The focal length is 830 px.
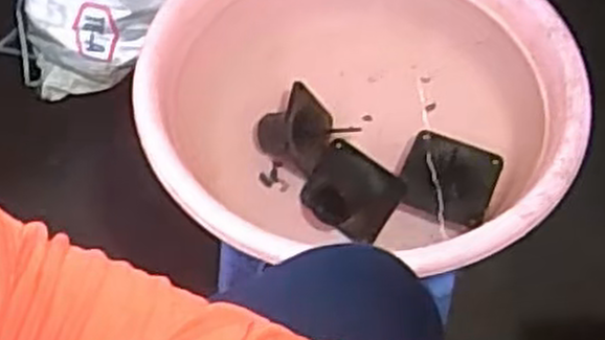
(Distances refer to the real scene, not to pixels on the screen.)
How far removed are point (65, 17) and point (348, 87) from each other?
657 millimetres

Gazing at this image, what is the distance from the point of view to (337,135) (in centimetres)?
84.2

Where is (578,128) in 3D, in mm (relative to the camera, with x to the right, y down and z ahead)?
(257, -39, 772)

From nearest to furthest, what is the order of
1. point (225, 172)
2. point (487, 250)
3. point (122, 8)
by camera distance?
point (487, 250) < point (225, 172) < point (122, 8)

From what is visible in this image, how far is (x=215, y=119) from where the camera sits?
0.850 m

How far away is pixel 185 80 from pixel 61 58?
0.676m

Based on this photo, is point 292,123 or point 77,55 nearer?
point 292,123

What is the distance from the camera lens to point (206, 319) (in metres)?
0.341

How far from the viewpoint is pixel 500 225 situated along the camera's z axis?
70.4 cm

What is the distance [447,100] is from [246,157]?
229mm

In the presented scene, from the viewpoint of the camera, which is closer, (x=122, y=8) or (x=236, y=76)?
(x=236, y=76)

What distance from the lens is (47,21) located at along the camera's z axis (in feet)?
4.594

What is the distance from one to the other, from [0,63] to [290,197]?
2.928 feet

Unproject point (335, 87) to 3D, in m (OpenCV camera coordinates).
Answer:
(0.037, -0.092, 0.920)

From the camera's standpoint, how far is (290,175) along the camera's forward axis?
2.771ft

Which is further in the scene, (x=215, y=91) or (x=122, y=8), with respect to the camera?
(x=122, y=8)

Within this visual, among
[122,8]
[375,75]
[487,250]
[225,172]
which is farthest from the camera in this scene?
[122,8]

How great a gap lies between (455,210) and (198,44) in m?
0.313

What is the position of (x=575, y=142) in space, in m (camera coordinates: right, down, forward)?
(0.251, -0.025, 0.762)

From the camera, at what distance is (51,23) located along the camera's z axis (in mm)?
1397

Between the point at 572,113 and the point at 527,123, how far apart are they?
6.4 centimetres

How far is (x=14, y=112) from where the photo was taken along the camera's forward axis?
1.468m

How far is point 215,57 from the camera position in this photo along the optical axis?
0.866m
